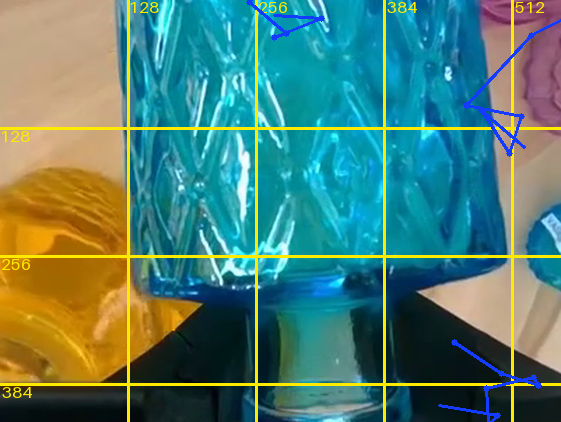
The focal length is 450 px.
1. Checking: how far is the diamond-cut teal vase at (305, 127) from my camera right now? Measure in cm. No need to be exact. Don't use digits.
Seven centimetres.
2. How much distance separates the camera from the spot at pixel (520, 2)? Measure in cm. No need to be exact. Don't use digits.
Sixteen centimetres.
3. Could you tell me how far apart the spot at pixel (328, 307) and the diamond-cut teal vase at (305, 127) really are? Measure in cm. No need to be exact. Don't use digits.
Three centimetres.
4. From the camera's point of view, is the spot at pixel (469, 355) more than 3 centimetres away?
Yep.
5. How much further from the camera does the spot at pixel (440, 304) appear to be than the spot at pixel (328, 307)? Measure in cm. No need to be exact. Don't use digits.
Twenty-three centimetres.
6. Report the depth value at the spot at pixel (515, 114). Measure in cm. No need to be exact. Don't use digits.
Twenty-two centimetres.
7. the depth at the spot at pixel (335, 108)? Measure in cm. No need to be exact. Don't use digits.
Seven centimetres.
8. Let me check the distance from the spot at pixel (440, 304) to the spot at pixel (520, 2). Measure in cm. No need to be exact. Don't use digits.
Twenty centimetres.
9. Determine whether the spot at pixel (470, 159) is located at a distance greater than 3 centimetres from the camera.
Yep.
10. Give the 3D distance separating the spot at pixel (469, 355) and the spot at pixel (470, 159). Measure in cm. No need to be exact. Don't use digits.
Three centimetres.
